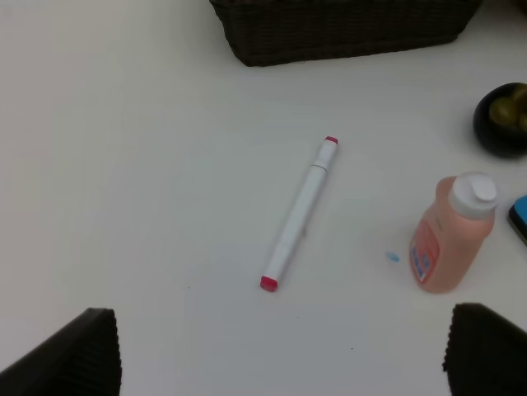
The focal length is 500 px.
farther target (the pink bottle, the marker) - The marker.
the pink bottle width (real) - 42 millimeters.
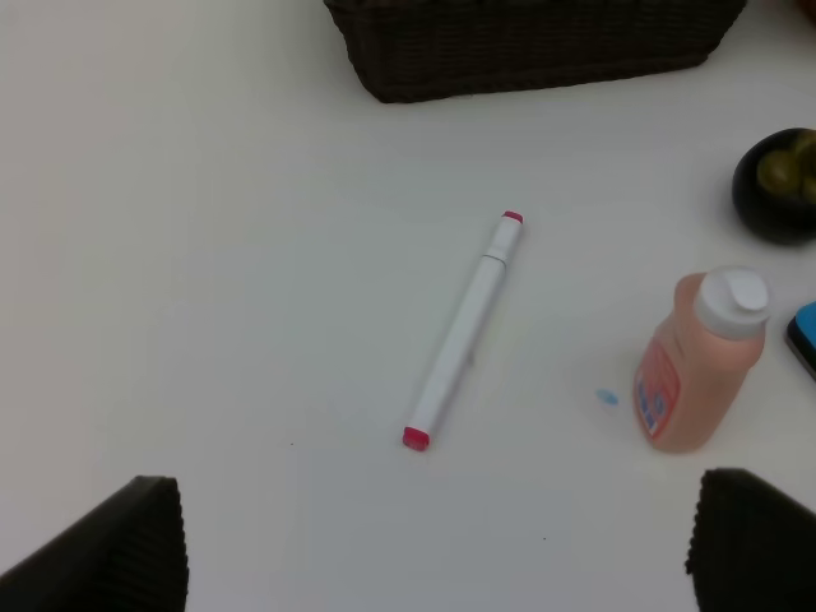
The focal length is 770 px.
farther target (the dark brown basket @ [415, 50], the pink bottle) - The dark brown basket.
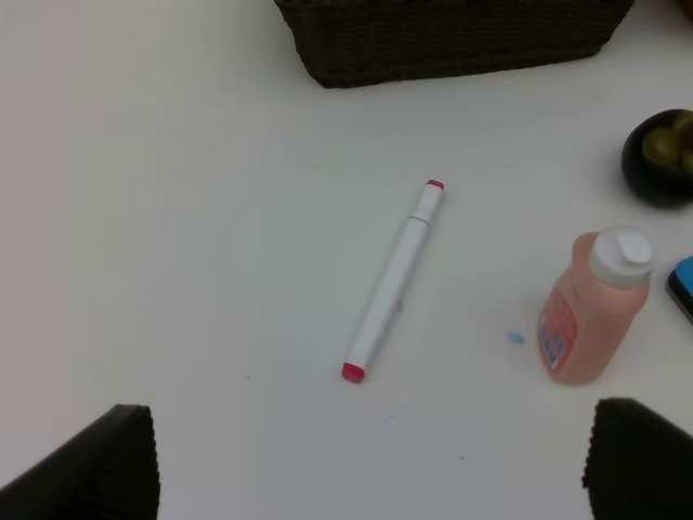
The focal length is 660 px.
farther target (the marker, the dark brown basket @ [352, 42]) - The dark brown basket.
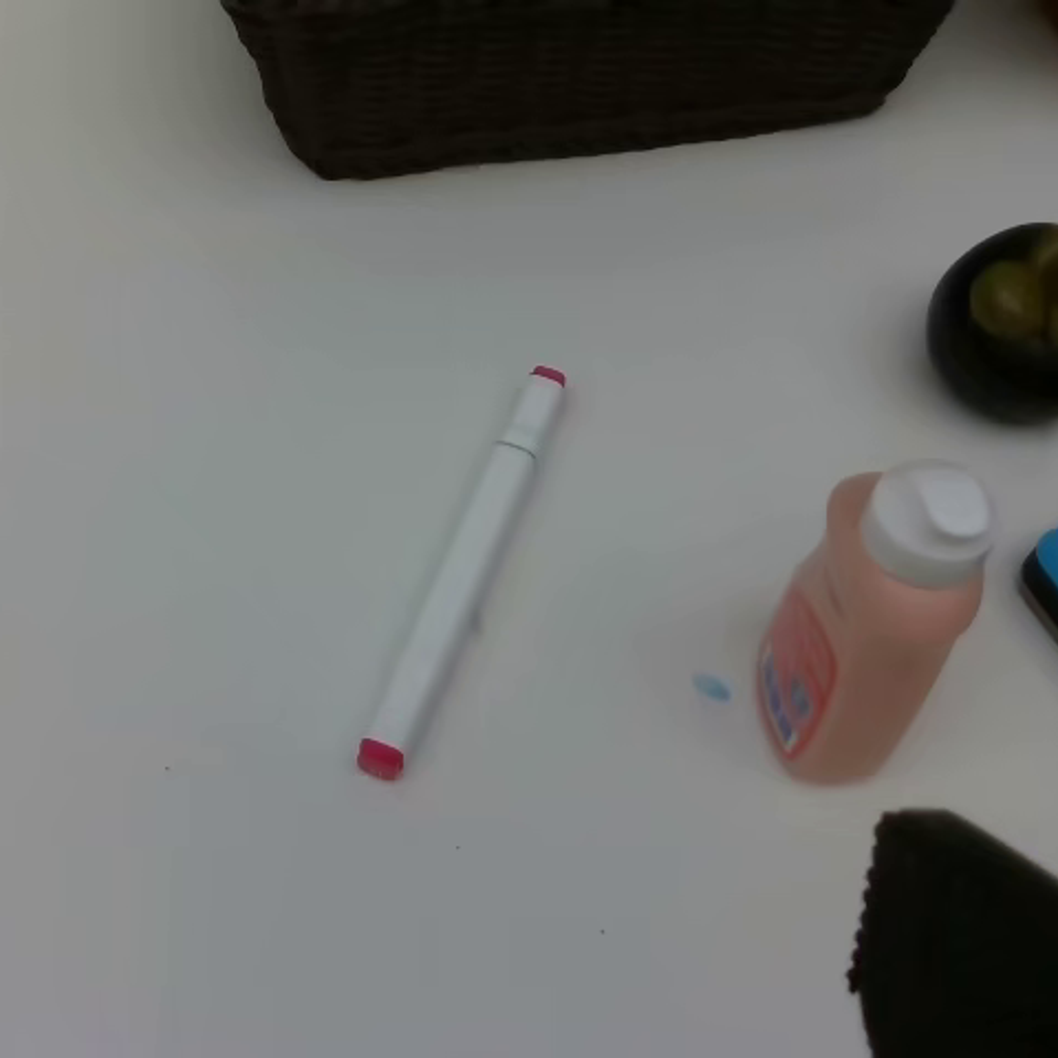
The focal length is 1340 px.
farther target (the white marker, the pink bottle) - The white marker.
